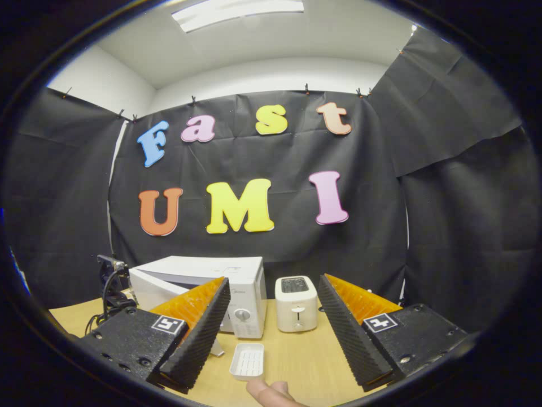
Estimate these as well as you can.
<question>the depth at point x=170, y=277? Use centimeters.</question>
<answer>45.1 cm</answer>
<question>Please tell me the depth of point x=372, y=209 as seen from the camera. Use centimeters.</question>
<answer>85.4 cm</answer>
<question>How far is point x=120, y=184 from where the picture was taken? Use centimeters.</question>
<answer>91.4 cm</answer>
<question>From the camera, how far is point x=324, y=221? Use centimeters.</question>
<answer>87.5 cm</answer>
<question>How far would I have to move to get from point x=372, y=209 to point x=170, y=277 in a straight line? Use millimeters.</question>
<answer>963 mm</answer>
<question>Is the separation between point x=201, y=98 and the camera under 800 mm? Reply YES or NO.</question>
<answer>NO</answer>
